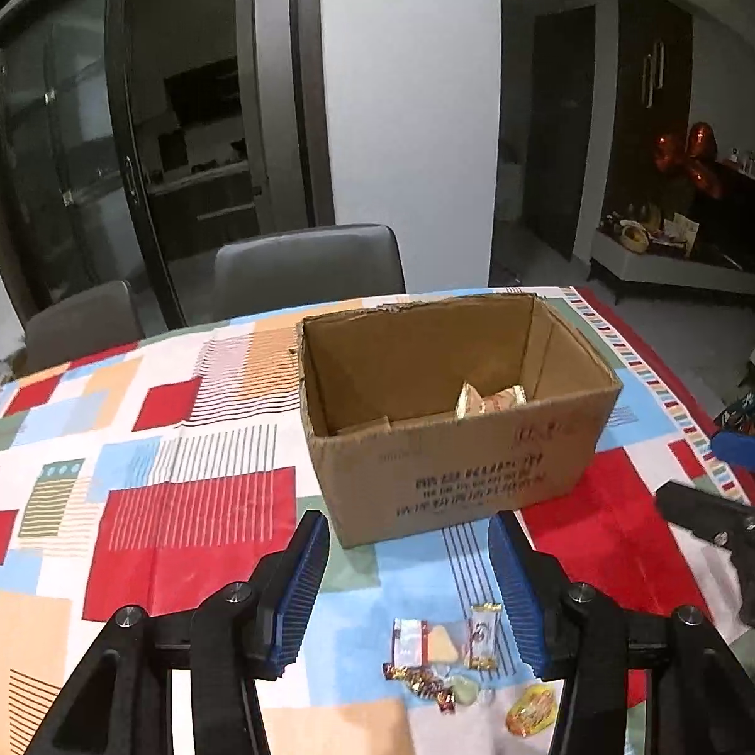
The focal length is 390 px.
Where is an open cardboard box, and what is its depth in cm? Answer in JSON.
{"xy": [464, 470], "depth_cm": 28.0}
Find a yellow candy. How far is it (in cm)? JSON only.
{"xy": [531, 711], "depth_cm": 21.5}
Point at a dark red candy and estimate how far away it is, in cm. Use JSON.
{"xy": [423, 682], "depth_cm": 23.6}
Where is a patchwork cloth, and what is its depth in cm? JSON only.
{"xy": [192, 528], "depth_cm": 34.6}
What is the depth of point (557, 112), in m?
2.107
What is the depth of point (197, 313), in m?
2.107
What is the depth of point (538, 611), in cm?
7.6
